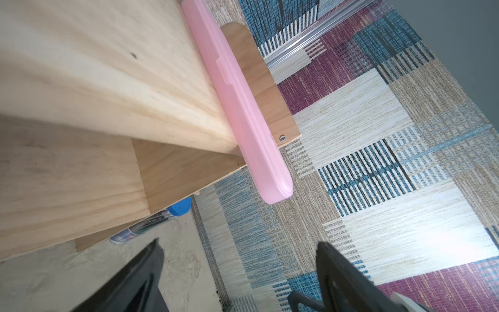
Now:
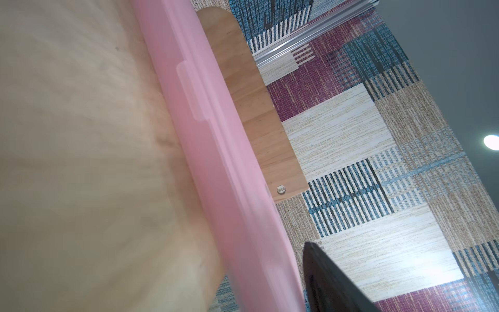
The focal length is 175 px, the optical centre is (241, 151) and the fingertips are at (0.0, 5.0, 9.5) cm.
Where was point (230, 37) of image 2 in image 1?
[242, 40]
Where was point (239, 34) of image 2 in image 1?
[248, 37]
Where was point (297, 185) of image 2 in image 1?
[293, 134]
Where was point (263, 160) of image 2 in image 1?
[268, 119]
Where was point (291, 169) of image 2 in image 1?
[287, 122]
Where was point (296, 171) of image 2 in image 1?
[291, 125]
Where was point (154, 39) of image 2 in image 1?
[201, 44]
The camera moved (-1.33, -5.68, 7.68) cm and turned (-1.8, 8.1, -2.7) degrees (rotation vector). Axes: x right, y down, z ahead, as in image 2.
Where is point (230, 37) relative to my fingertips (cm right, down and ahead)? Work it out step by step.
Same point in image 1: (242, 40)
Lens distortion: small
Without the rotation = (242, 40) rotated by (1.8, -8.1, 2.7) degrees = (222, 31)
Disparity in x = 222 − 230 = -8 px, too small to triangulate
Estimated depth ≈ 17.5 cm
Right of the camera ≈ -1.1 cm
Down from the camera ≈ -10.7 cm
Offset = (right, down, depth) − fingertips = (-1.1, -10.7, 17.5) − (0.0, 5.0, 9.5) = (-1.1, -15.7, 8.0) cm
If I closed now, would that point be between the fingertips? no
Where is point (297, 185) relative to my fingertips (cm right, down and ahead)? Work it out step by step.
Same point in image 1: (293, 134)
Lens distortion: small
Without the rotation = (293, 134) rotated by (1.8, -8.1, 2.7) degrees = (268, 131)
Disparity in y = 131 − 185 = -54 px
Pixels from centre = 131 − 151 = -20 px
Depth = (focal length × move down − pixels from centre × move ahead) / disparity = (175 × (-5.68) − (-20) × 7.68) / (-54) = (-994 − (-153.6)) / (-54) = -840.4 / (-54) = 15.6 cm
Right of the camera ≈ 5.0 cm
Down from the camera ≈ 2.8 cm
Offset = (right, down, depth) − fingertips = (5.0, 2.8, 15.6) − (0.0, 5.0, 9.5) = (5.0, -2.2, 6.1) cm
If I closed now, would that point be between the fingertips? no
